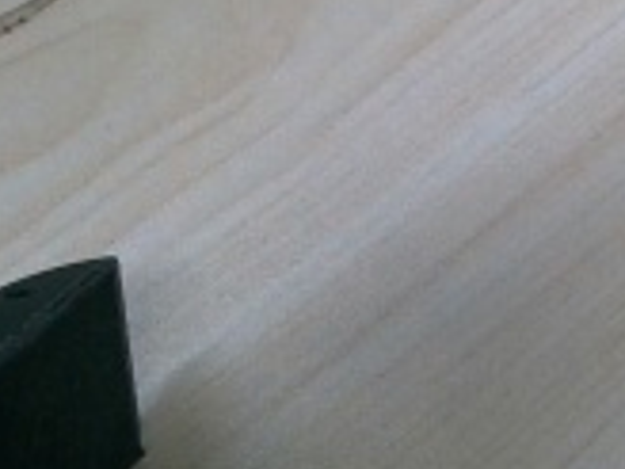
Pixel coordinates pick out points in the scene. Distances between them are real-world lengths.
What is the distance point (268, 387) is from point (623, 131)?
2.32 inches

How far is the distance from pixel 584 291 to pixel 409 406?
26 millimetres

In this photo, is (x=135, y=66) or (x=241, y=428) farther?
(x=135, y=66)

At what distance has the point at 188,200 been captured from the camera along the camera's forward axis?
0.382ft

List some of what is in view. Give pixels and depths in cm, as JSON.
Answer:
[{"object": "worktop", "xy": [417, 158], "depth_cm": 11.4}]

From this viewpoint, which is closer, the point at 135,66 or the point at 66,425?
the point at 66,425

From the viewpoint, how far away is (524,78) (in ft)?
0.38

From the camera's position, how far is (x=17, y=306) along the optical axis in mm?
79

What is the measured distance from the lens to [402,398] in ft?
0.33

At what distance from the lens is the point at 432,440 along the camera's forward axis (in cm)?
9.6

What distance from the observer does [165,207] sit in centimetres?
11.6

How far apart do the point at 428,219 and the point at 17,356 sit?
2.18 inches

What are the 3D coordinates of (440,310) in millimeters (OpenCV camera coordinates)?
(16, 10, 103)

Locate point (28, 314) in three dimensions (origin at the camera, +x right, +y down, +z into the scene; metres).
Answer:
(-0.024, 0.007, 0.076)

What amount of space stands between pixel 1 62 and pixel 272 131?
4.3cm

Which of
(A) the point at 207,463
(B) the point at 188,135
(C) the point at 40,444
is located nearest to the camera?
(C) the point at 40,444

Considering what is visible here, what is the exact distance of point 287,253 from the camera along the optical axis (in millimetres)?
110

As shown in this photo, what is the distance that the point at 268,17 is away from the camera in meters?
0.13
